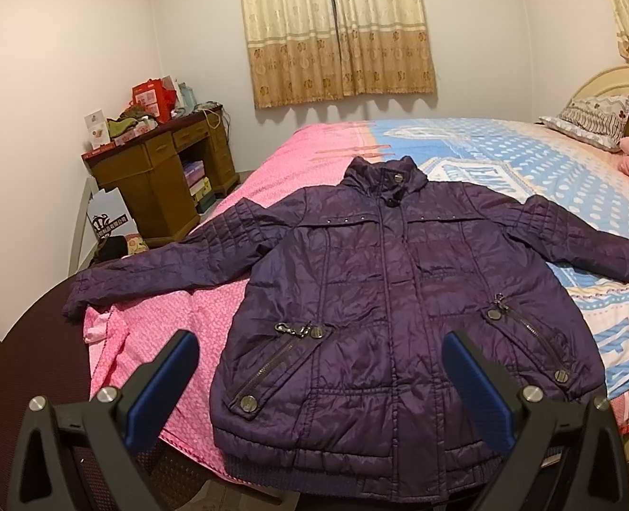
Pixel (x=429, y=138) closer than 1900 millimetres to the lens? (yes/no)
yes
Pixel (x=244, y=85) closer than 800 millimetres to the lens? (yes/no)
no
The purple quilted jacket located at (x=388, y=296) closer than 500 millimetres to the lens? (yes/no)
yes
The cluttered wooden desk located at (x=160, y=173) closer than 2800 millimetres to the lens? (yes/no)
yes
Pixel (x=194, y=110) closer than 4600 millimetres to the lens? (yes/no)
yes
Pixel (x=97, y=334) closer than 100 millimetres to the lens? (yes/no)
no
